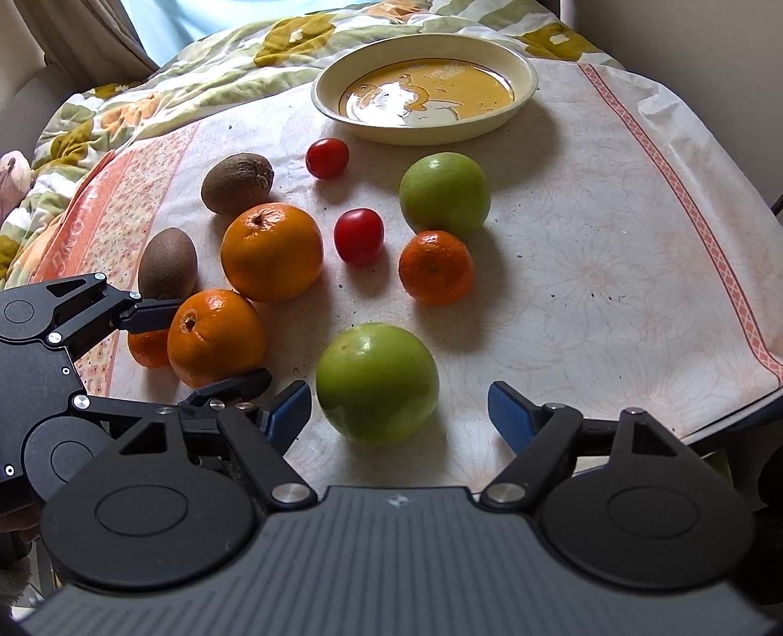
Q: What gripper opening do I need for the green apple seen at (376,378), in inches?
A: Roughly 1.8 in.
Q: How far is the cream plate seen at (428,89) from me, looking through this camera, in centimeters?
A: Maybe 30.5 cm.
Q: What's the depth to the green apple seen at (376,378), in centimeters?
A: The green apple seen at (376,378) sits about 12.7 cm away.
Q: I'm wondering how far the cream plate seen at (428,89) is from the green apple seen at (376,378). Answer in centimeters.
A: I get 29.3 cm.
